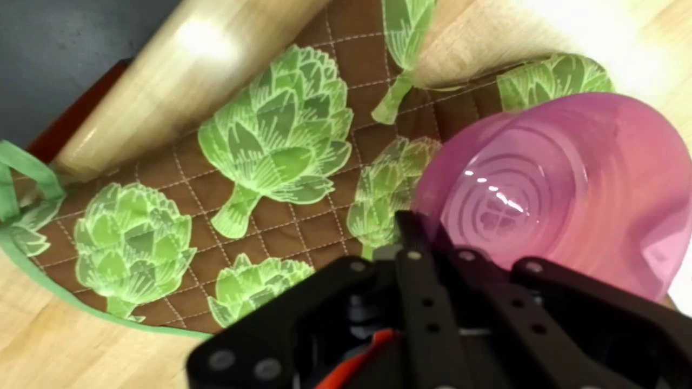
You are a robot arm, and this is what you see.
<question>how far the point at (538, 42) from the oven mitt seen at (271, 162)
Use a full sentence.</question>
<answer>The point at (538, 42) and the oven mitt seen at (271, 162) are 15.8cm apart.</answer>
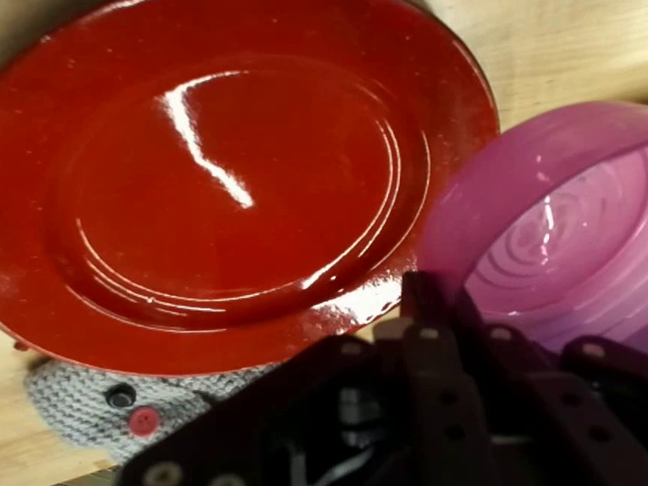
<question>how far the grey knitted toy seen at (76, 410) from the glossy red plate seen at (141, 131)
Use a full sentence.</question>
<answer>The grey knitted toy seen at (76, 410) and the glossy red plate seen at (141, 131) are 18.9cm apart.</answer>
